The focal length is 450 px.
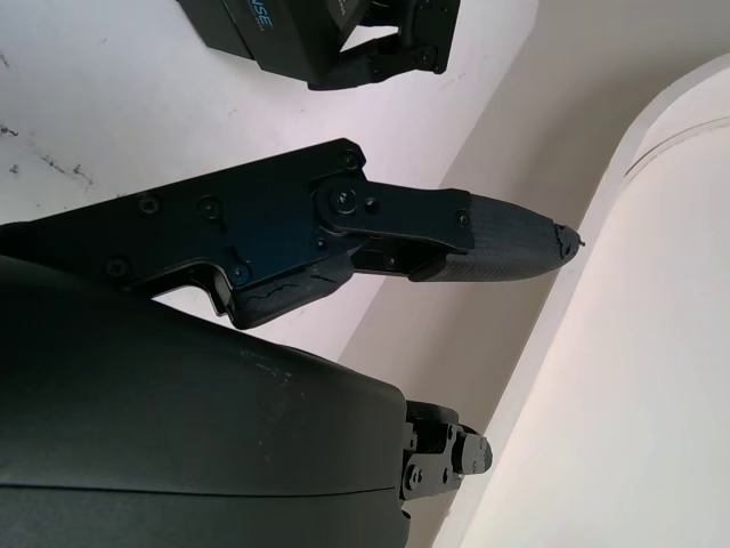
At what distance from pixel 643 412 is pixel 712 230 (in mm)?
428

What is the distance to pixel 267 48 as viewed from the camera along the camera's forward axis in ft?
0.789

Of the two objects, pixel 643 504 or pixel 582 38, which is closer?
pixel 643 504

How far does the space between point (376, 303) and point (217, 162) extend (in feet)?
2.013

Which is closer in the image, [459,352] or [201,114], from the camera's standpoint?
[201,114]

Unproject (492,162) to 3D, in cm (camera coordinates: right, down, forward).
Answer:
(30.3, -28.9, 115.5)

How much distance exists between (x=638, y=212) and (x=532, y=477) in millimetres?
655

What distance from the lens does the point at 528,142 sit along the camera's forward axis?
1.205 m

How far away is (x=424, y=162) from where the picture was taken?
749 mm

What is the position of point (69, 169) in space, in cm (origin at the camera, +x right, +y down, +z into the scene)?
(-15.8, -5.5, 23.0)

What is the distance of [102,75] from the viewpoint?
0.223 m

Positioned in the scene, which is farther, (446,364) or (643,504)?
(446,364)

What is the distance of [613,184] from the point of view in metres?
0.966

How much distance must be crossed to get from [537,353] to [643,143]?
1.747 feet

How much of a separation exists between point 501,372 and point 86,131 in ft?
3.055

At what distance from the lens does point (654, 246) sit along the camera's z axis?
39.86 inches

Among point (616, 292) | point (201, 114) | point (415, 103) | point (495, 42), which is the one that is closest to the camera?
point (201, 114)

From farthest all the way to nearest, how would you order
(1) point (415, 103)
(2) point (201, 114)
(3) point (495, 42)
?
(3) point (495, 42)
(1) point (415, 103)
(2) point (201, 114)

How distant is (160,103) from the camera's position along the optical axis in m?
0.258

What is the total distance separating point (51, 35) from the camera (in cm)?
19.8

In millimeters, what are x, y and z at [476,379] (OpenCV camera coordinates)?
(231, 238, 1020)

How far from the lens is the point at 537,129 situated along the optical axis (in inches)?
47.09

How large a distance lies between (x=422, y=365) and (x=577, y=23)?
895 mm
